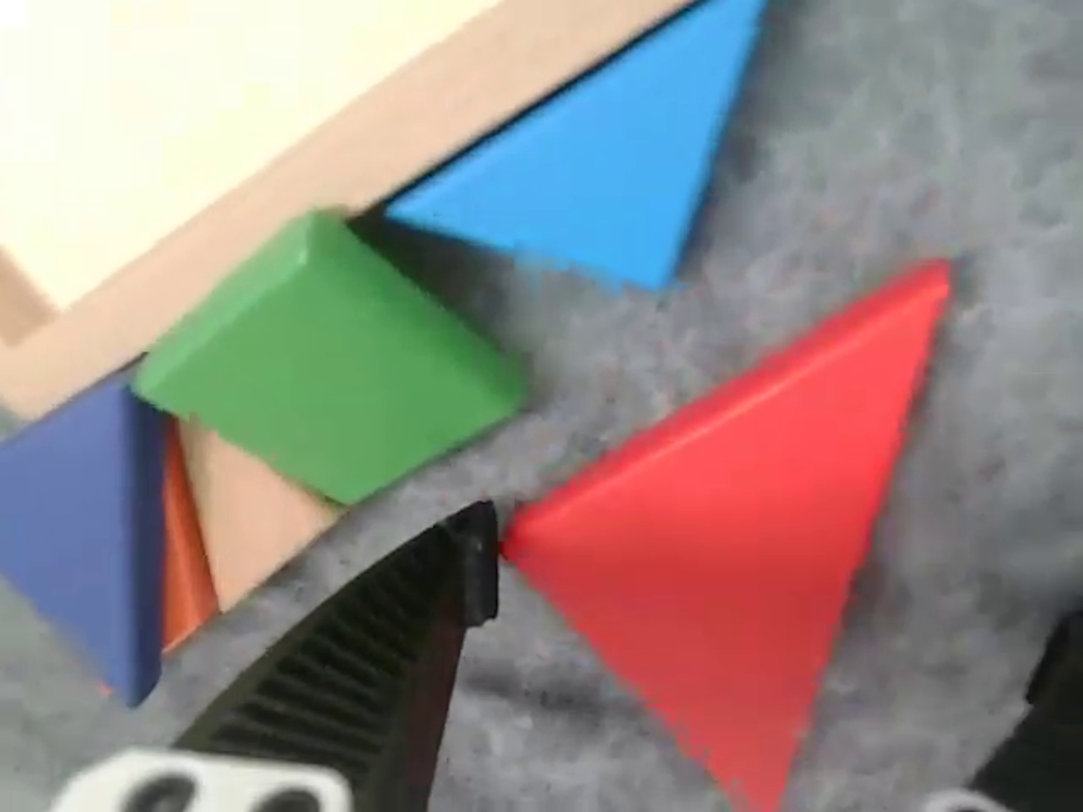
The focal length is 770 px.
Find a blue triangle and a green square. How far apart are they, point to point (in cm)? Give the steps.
Blue triangle: pixel (593, 181), depth ~ 8.7 cm
Green square: pixel (322, 362), depth ~ 9.7 cm
Offset in the image plane ~ 3.9 cm
Depth offset = 9.7 - 8.7 = 1.0 cm
Straight-line distance = sqrt(offset in the image plane**2 + depth offset**2) = sqrt(3.9**2 + 1.0**2) = 4.0 cm
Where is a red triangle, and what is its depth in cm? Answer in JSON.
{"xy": [701, 554], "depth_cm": 11.1}
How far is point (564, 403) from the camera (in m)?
0.110
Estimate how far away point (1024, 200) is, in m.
0.087
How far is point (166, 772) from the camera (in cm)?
7.1
